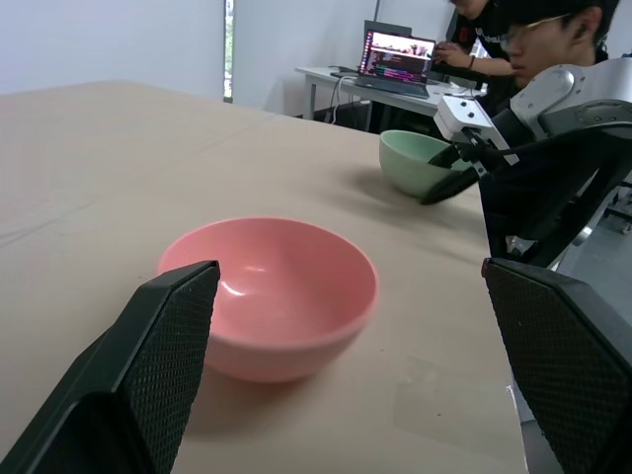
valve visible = 0
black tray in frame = 0
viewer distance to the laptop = 62.4 inches
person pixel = [523, 39]
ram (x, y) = not in the image
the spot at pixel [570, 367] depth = 2.7 inches
